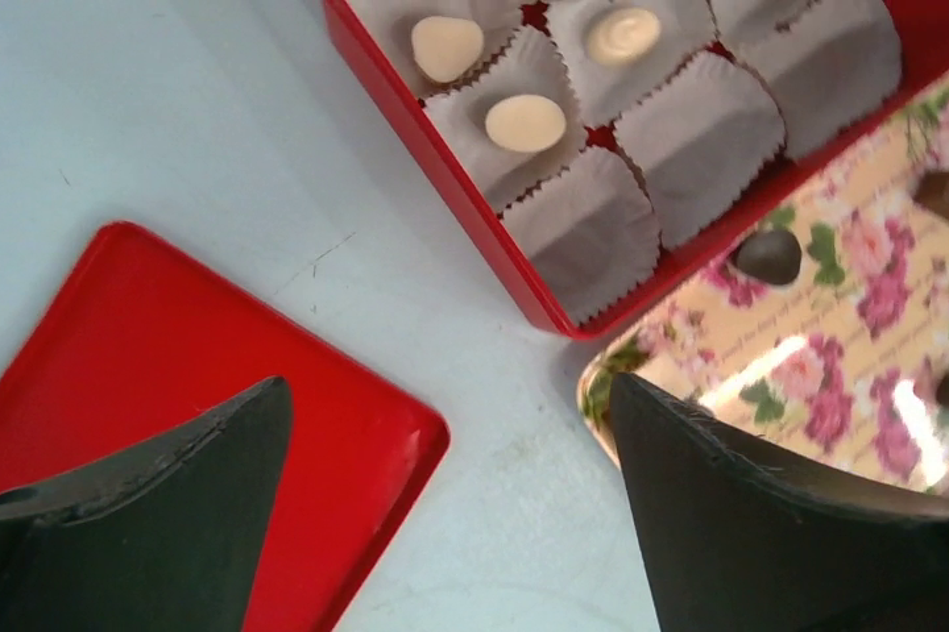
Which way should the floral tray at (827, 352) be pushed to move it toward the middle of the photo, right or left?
Left.
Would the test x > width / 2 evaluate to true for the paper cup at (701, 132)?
Yes.
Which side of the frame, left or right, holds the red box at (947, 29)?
Right.
